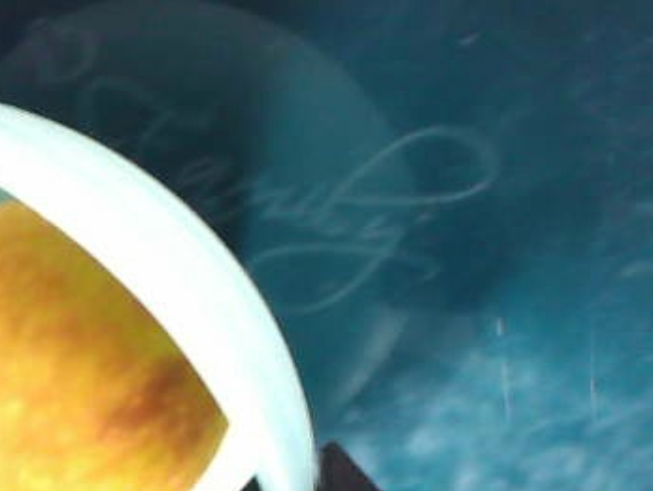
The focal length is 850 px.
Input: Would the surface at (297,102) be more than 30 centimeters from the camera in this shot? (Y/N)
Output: N.
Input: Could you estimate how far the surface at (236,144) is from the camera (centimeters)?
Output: Somewhere near 15 centimeters.
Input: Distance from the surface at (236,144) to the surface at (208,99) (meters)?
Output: 0.01 meters
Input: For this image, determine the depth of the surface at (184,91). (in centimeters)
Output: Estimated at 15 centimeters.
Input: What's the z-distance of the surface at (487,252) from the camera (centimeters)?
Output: About 15 centimeters.
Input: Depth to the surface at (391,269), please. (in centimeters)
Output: That's 15 centimeters.
